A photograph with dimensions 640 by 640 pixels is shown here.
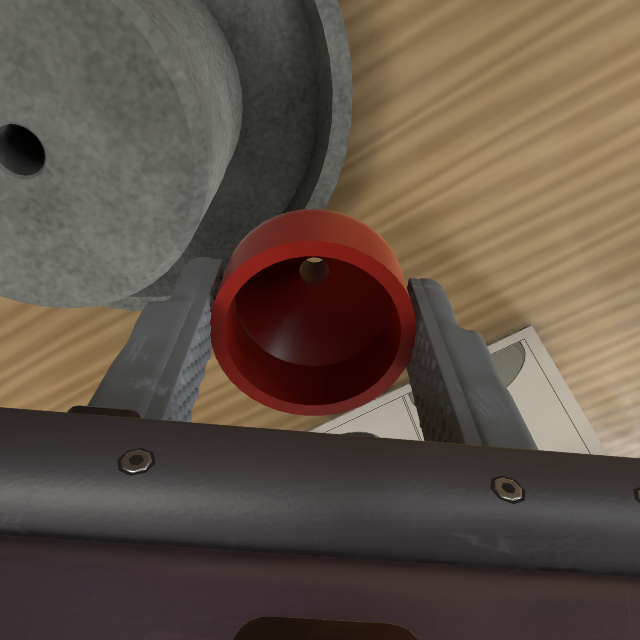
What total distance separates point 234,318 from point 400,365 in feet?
0.167

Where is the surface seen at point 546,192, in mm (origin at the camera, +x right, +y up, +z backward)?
(146, 82, -339)

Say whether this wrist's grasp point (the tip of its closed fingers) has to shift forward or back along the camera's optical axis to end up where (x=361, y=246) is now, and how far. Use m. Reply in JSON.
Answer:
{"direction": "back", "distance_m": 0.031}

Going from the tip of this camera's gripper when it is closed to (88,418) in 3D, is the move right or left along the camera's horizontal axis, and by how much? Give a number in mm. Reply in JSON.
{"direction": "left", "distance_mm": 31}

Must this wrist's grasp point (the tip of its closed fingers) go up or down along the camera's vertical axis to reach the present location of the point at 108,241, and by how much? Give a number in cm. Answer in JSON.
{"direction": "up", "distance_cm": 2.2}

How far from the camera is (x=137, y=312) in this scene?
38.3 cm

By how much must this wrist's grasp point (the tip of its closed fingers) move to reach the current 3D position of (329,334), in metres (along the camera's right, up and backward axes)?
(0.005, -0.012, -0.011)

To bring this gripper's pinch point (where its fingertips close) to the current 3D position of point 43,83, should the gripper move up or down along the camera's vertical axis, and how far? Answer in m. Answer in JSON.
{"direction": "up", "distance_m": 0.070}

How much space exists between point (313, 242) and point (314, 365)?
0.055 meters

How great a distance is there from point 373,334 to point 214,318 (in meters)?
0.053

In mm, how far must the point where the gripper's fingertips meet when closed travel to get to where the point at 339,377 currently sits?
27

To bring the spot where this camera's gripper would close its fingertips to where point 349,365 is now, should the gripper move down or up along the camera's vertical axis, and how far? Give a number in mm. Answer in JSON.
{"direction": "down", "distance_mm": 22}

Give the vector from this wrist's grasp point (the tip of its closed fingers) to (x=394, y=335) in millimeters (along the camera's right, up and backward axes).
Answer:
(24, -12, 12)

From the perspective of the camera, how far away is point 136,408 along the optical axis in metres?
0.096

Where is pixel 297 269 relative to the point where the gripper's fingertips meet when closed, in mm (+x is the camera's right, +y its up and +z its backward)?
(-6, 10, -14)

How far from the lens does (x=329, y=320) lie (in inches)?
6.94

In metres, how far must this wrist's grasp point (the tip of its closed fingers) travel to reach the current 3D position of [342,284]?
0.016

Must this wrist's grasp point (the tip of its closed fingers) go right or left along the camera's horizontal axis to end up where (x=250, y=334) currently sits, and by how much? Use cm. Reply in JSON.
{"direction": "left", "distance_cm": 2.0}

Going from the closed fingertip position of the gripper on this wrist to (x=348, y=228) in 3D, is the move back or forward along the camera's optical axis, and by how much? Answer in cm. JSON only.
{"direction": "back", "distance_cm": 2.3}

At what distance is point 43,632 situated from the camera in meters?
0.049
